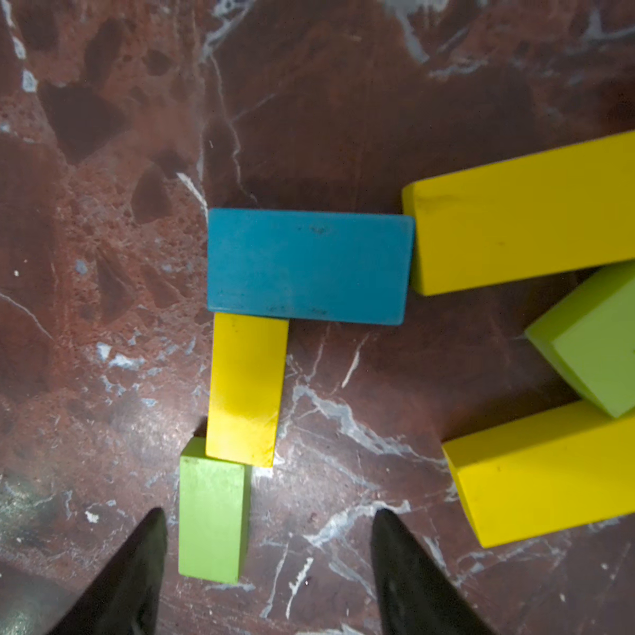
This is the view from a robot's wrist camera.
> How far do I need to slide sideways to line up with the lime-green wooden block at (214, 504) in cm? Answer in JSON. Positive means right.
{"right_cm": -2.1}
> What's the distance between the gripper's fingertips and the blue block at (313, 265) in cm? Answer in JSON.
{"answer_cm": 6.7}
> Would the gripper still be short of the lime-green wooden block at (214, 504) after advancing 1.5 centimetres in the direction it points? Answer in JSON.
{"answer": true}
